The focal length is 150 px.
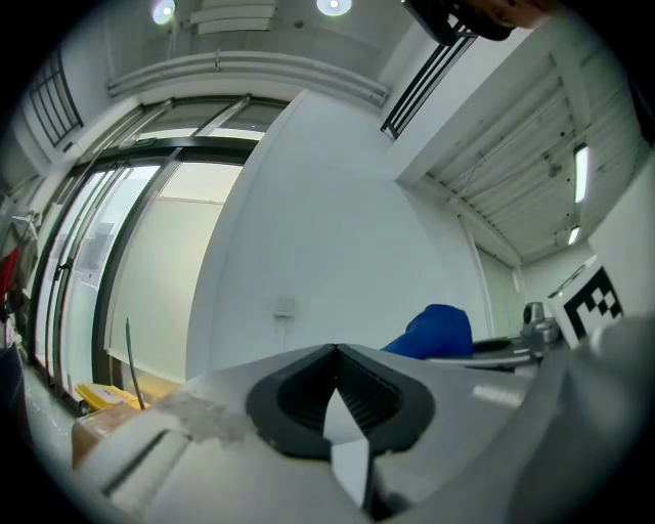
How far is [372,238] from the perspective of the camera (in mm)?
895

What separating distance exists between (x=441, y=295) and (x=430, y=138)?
46.89 inches

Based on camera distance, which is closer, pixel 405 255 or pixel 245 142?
pixel 405 255

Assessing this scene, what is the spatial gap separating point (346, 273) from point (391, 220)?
0.56m

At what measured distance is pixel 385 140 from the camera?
1638 mm

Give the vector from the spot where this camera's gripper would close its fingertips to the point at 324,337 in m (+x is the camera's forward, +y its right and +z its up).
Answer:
(0.504, -0.038, -0.257)

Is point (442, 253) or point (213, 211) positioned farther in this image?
point (442, 253)

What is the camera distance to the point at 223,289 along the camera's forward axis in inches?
21.01

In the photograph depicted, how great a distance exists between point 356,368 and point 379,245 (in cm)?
88.2

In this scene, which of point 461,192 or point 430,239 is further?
point 461,192

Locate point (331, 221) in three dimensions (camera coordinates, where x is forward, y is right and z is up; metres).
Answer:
(0.838, -0.006, 0.237)

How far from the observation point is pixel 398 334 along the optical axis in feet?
2.37

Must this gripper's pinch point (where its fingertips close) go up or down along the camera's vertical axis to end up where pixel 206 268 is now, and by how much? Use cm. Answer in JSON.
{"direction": "up", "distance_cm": 3.4}

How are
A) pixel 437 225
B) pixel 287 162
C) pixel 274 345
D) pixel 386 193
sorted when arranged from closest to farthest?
1. pixel 274 345
2. pixel 287 162
3. pixel 386 193
4. pixel 437 225

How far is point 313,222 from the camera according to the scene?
797mm

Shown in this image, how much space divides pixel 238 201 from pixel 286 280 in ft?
1.58

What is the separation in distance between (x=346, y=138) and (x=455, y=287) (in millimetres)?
1696

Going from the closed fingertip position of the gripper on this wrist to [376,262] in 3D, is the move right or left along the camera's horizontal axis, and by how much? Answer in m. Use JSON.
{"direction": "right", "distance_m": 0.239}

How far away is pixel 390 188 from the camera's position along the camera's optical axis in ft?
3.86

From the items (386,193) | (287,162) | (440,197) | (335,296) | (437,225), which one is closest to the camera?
(335,296)

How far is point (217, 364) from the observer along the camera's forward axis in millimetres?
425

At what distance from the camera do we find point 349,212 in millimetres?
910

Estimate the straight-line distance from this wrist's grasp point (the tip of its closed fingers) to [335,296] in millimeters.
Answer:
593

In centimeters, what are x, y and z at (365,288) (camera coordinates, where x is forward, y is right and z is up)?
(76.4, 17.1, -12.3)

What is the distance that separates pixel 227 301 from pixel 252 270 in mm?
159

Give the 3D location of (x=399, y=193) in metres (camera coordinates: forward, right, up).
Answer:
(1.203, 0.584, 0.607)

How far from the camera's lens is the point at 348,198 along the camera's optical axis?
95.5cm
